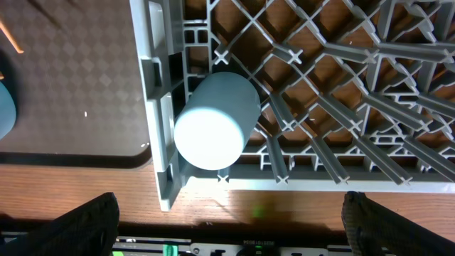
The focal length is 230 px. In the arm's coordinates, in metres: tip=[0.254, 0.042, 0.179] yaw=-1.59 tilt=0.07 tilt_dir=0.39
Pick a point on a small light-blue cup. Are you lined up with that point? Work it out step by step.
Small light-blue cup: pixel (212, 124)
Where the gripper would land: (229, 133)
Offset right in the image ≈ -0.012 m
Offset up in the image ≈ 0.006 m
Image right, in the arm's axes = (cos(yaw), sin(yaw)) = (cos(-1.59), sin(-1.59)) = (-0.019, -1.000)
Image up, in the arm's axes = (-sin(yaw), cos(yaw)) = (1.000, -0.019)
Move = offset right * image right + offset up * image up = -0.012 * (-0.019, -1.000) + 0.006 * (1.000, -0.019) = (0.006, 0.012) m
Target = tip + move = (0.254, 0.042) + (0.006, 0.012) = (0.260, 0.054) m
Length of the move = sqrt(0.006^2 + 0.012^2) = 0.013 m
Lined up (within 0.02 m)? 0.013 < 0.02, so yes
